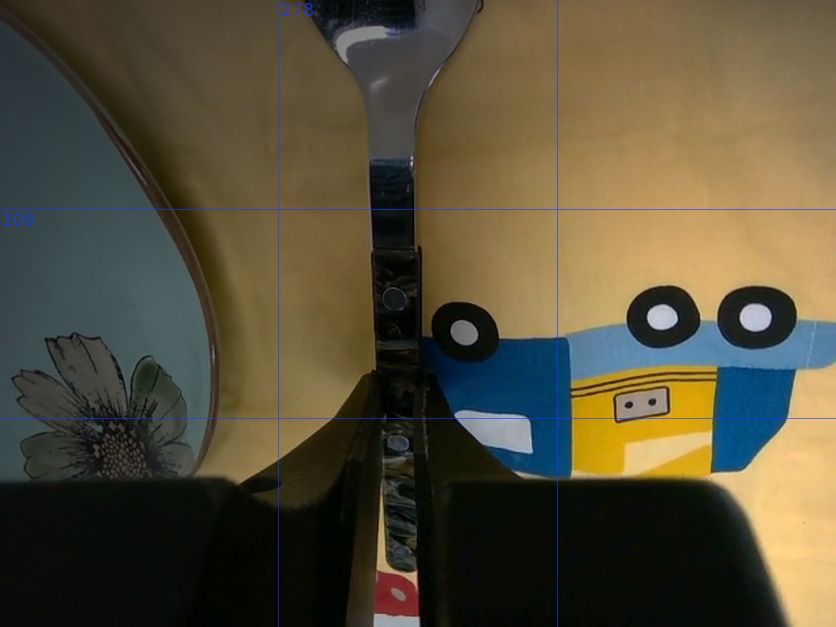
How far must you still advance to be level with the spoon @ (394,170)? 26mm
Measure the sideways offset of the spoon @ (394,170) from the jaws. left by 1mm
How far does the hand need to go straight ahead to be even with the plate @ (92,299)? 31mm
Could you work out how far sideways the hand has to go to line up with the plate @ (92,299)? left by 101mm
